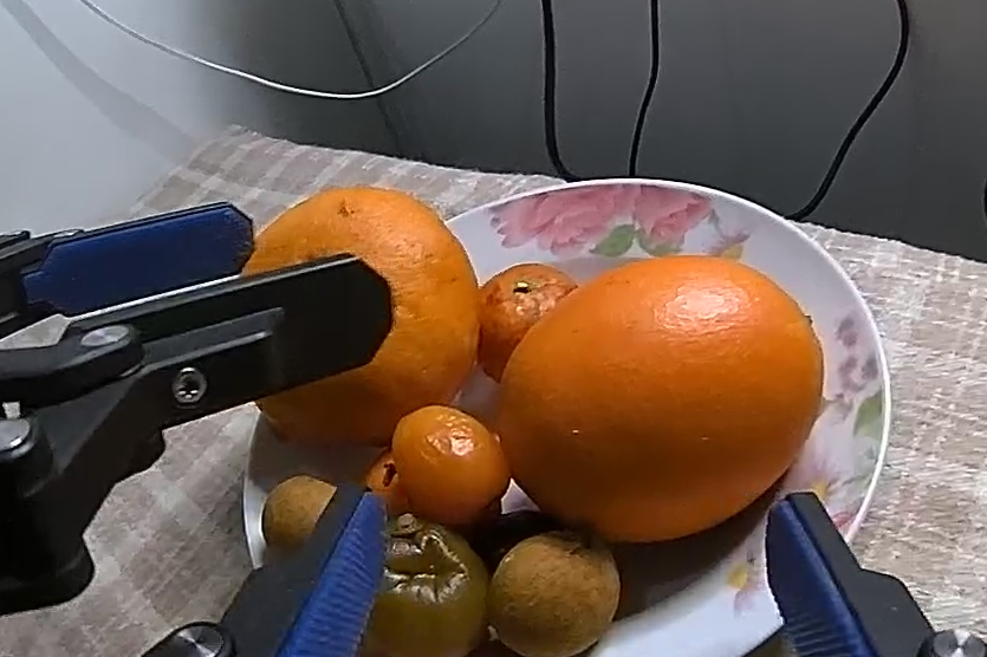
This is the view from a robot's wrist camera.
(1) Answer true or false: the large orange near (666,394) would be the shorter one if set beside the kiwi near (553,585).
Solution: False.
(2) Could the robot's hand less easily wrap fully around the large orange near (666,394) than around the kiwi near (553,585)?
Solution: Yes.
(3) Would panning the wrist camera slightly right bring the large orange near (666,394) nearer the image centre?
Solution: Yes.
